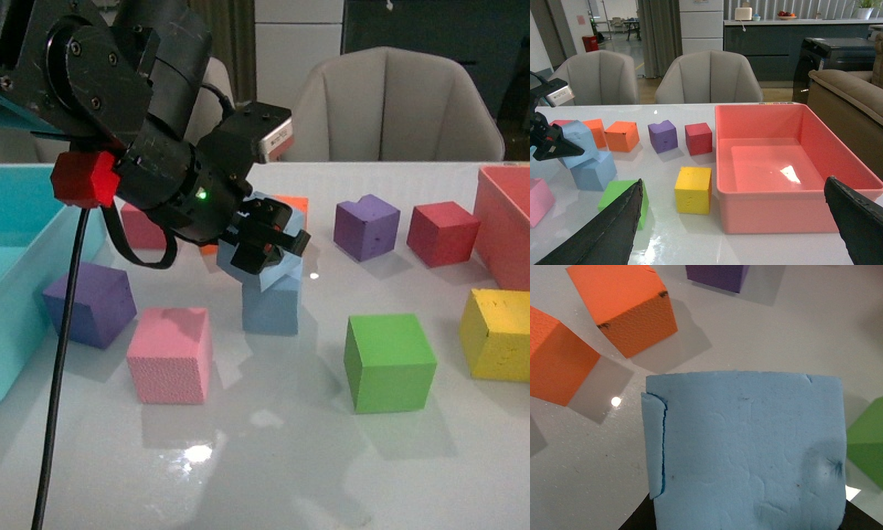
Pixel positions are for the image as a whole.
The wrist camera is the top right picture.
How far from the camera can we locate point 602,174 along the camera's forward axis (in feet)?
1.50

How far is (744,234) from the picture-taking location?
1.216 feet

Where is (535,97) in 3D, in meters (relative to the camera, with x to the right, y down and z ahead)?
(-0.255, -0.056, 0.324)

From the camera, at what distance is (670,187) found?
471 millimetres

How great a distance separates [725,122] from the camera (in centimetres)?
61.1

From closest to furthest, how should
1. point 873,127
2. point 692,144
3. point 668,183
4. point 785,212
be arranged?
point 785,212
point 668,183
point 692,144
point 873,127

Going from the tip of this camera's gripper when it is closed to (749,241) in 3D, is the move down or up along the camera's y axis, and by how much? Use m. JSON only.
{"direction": "down", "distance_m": 0.153}

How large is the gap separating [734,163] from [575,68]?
933mm

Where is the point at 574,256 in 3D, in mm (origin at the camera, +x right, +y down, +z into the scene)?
(-37, 34, 61)

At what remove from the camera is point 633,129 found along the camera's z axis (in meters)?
0.59

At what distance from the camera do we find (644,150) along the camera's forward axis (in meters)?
0.59

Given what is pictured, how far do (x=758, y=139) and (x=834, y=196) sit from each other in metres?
0.54

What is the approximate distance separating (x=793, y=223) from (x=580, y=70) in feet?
3.63

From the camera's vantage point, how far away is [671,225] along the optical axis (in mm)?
389

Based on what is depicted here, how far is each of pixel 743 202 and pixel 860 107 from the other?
1120mm

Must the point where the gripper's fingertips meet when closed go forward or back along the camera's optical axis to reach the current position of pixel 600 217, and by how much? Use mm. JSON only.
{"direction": "back", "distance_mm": 25}

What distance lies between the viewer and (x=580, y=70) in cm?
103.7

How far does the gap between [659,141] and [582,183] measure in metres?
0.19

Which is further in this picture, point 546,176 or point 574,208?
point 546,176

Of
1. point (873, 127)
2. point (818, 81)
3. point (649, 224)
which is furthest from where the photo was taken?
point (818, 81)

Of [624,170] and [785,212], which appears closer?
[785,212]

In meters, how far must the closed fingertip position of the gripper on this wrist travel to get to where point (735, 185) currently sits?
0.38

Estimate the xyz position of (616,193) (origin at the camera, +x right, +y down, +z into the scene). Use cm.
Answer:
(-15.1, 9.7, 36.5)

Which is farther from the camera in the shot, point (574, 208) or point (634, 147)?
point (634, 147)

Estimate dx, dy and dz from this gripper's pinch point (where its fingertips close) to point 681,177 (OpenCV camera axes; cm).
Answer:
(-5.4, 5.5, 30.0)

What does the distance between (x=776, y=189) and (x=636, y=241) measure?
11.25 inches

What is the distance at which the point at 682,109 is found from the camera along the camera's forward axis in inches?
32.60
